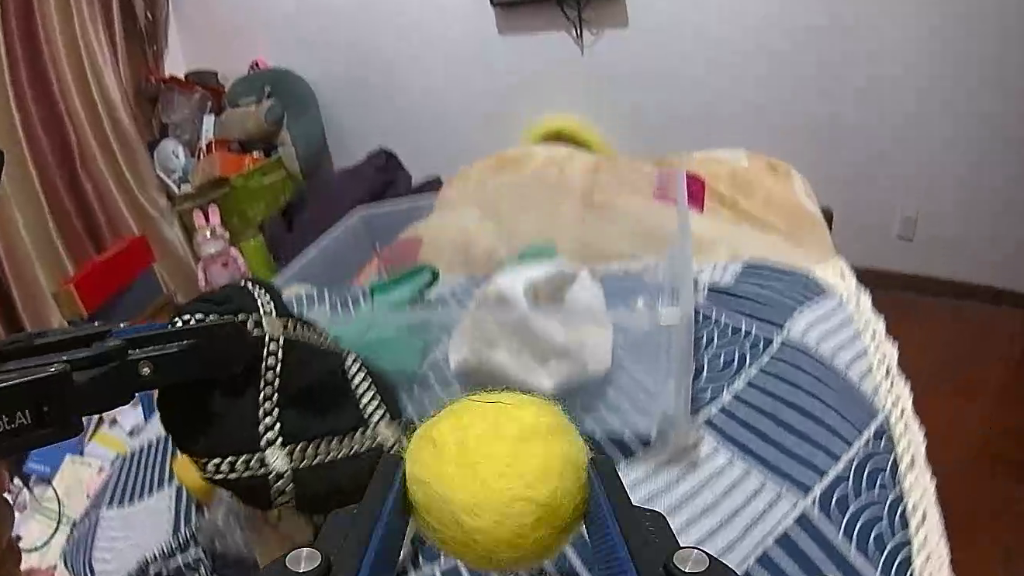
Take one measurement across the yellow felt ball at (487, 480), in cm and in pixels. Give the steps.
True size ≈ 3.9 cm
Edge pixels: (405, 480), (587, 480)
Size in the image = 587 - 405 = 182 px
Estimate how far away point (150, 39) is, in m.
1.309
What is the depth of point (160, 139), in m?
1.489
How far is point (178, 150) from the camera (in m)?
1.482
